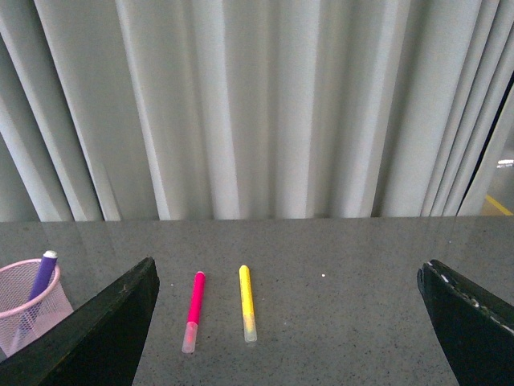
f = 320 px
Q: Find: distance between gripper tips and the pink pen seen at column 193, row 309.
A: 38.1 cm.
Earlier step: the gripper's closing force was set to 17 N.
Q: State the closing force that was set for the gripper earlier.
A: The gripper's closing force was set to 17 N.
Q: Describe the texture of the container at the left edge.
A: Its side has a fine, see-through mesh texture.
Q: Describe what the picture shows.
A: Two bright markers lie on a dark grey surface in front of a pale curtain, with a mesh cup holding another marker at the left and black gripper fingers at both sides.
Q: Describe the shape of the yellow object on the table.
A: It is long, thin and roughly cylindrical, like a stick.
